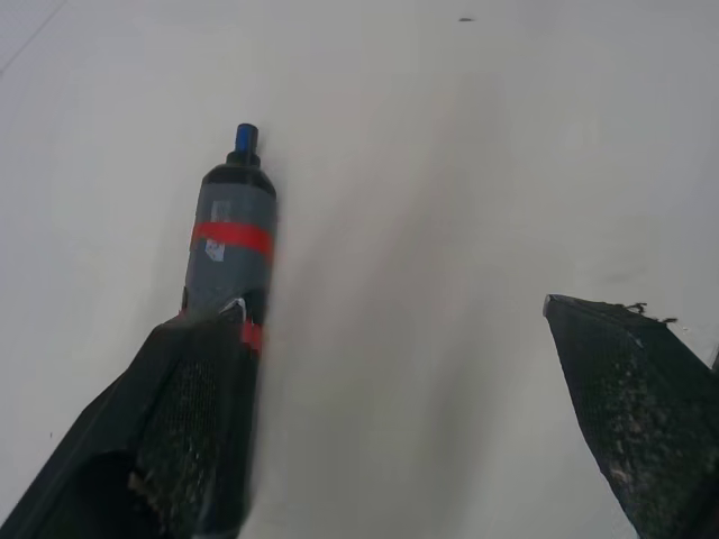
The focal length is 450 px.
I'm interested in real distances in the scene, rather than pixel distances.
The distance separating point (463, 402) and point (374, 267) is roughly 6.6 cm.
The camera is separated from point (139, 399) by 6.1 cm.
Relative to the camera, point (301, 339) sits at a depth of 18.9 cm.
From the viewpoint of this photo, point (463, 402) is 16.8 cm away.
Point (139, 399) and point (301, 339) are 12.8 cm apart.
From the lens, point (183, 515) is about 6.7 cm away.
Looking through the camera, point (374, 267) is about 19.4 cm away.
